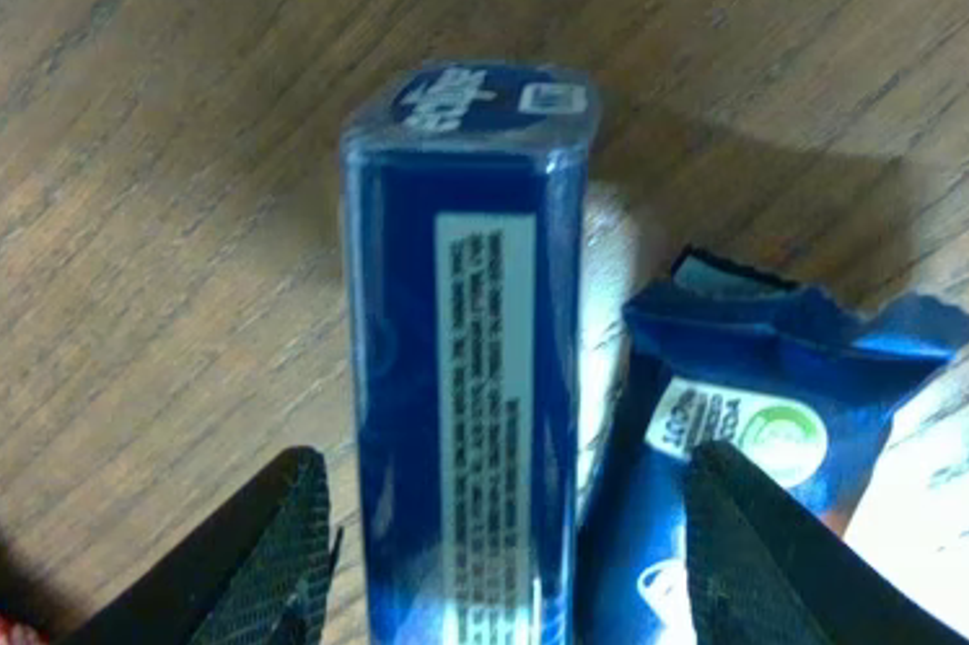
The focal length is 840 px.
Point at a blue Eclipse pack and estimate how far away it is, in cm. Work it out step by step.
Pixel: (467, 148)
Endpoints: (356, 366), (576, 366)
Size in pixels = 576 - 356 = 220 px
Physical size: about 1.9 cm
Depth = focal length * physical size / size in pixels = 840 * 1.9 / 220 = 7.3 cm
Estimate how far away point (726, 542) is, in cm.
7.9
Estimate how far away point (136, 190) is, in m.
0.12
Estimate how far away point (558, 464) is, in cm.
7.6
